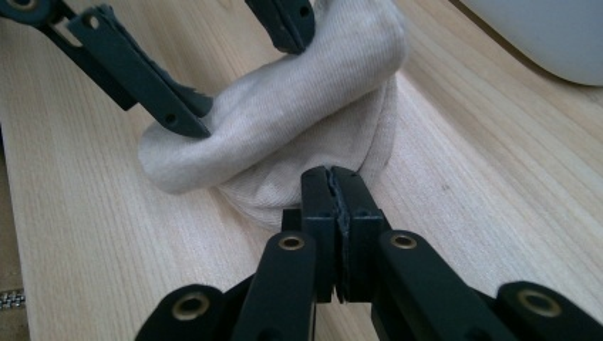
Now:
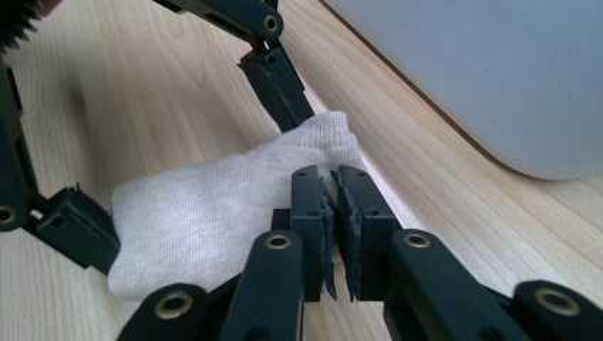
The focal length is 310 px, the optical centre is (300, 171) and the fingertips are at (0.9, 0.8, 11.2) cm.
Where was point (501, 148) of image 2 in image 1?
[546, 56]
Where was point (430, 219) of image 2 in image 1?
[468, 130]
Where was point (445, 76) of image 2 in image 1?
out of view
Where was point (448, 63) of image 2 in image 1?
out of view
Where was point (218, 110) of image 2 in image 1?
[247, 33]
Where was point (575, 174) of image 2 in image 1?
out of view
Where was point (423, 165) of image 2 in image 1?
[461, 79]
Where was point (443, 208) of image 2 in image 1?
[482, 119]
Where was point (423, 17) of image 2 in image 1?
out of view
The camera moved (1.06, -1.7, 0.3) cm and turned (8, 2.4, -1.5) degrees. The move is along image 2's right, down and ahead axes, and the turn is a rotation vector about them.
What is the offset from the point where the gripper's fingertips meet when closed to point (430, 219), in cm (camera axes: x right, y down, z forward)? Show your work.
Match in image 1: (468, 130)
Lens distortion: small
With the camera's turn undone = (468, 130) rotated by (-8, -2.4, 1.5) degrees = (451, 178)
Parallax in y = 178 - 219 = -41 px
Pixels from centre = 178 - 171 = 7 px
Depth = (focal length × move down - pixels from centre × move ahead) / parallax = (310 × (-1.7) - 7 × 0.3) / (-41) = (-527 - 2.1) / (-41) = -529.1 / (-41) = 12.9 cm
Right of the camera = (x - centre x) × depth / focal length = (430 - 300) × 12.9 / 310 = 5.4 cm
Down from the camera = (y - centre y) × depth / focal length = (219 - 171) × 12.9 / 310 = 2.0 cm
Offset = (right, down, depth) - fingertips = (5.4, 2.0, 12.9) - (0.9, 0.8, 11.2) = (4.5, 1.2, 1.7) cm
Between the fingers? maybe
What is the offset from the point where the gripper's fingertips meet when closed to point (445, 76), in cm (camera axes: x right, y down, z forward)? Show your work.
Match in image 1: out of view, so can't triangulate
Depth by eye ≈ 13.5 cm
Right of the camera = (x - centre x) × depth / focal length = (445 - 300) × 13.5 / 310 = 6.3 cm
Down from the camera = (y - centre y) × depth / focal length = (76 - 171) × 13.5 / 310 = -4.1 cm
Offset = (right, down, depth) - fingertips = (6.3, -4.1, 13.5) - (0.9, 0.8, 11.2) = (5.4, -4.9, 2.3) cm
Between the fingers? no
